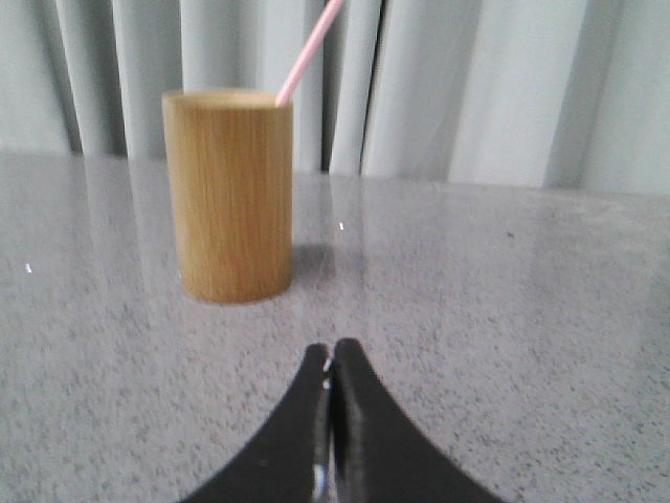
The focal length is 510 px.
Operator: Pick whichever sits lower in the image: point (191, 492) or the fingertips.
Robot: In the image, point (191, 492) appears lower than the fingertips.
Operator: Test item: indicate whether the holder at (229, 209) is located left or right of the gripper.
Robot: Should be left.
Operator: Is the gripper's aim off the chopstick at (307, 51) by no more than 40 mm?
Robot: nope
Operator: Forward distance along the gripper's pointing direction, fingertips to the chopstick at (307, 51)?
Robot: Something like 10.1 in.
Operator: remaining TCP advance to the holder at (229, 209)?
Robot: 8.2 in in the pointing direction.
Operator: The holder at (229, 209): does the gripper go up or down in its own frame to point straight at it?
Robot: It's down.
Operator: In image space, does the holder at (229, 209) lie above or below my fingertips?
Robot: In the shot, the holder at (229, 209) is above the fingertips.
